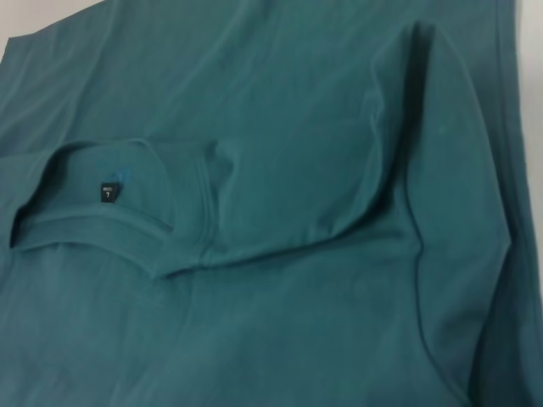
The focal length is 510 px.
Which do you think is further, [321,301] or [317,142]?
[317,142]

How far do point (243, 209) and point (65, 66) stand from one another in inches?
12.15

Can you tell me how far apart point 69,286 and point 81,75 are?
222 millimetres

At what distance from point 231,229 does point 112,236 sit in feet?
0.317

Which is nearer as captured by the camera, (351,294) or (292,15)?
(351,294)

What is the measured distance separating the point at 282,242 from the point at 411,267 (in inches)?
2.81

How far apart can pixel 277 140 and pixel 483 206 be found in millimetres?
135

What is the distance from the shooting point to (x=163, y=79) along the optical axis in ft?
1.348

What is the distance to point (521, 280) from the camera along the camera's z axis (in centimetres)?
21.4

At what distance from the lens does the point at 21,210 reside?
399 millimetres

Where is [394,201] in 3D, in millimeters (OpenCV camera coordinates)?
(57, -2, 248)

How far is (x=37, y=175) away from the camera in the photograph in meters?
0.400

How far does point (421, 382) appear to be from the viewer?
0.681 ft

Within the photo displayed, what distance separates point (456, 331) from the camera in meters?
0.210

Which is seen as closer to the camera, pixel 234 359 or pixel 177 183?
pixel 234 359

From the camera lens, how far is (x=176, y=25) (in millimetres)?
440

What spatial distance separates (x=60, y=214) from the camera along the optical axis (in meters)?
0.381

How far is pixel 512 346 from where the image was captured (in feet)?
0.670

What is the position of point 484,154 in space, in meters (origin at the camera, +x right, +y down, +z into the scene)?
(0.085, -0.021, 0.211)

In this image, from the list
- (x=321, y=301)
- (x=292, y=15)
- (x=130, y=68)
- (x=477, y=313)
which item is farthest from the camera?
(x=130, y=68)

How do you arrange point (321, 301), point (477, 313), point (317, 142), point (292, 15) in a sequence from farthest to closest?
point (292, 15)
point (317, 142)
point (321, 301)
point (477, 313)

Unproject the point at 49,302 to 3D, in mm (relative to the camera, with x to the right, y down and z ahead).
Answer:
(-151, 65, 347)

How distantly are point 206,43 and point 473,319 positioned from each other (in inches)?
11.58
